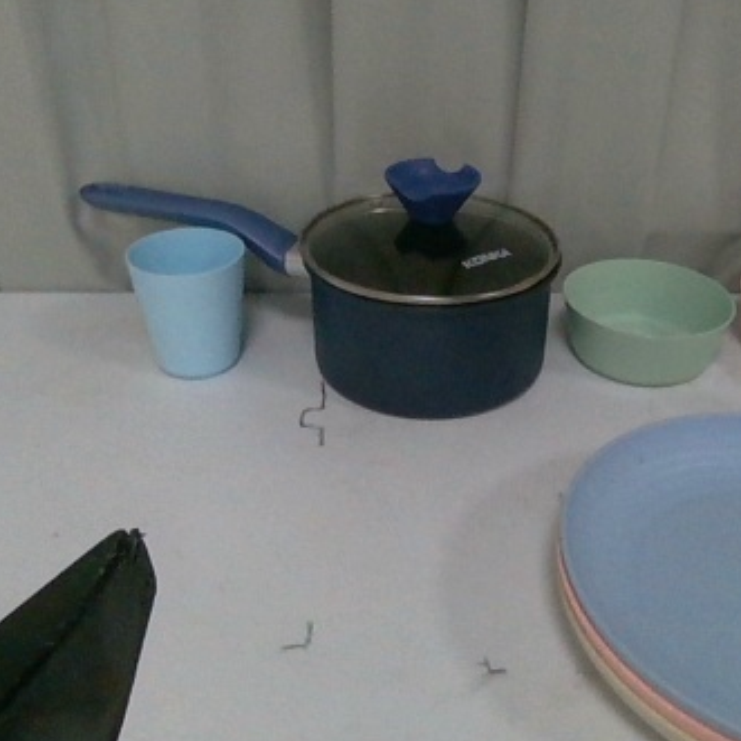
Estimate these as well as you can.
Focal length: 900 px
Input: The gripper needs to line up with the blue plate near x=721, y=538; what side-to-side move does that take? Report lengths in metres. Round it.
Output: right: 0.15
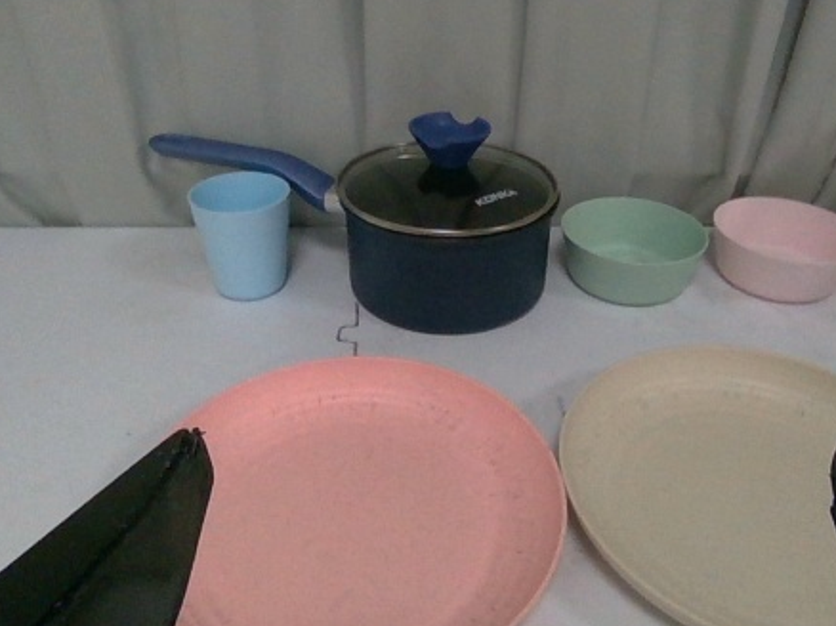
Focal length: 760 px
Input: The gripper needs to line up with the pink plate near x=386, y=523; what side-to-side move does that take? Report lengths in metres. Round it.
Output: left: 0.04
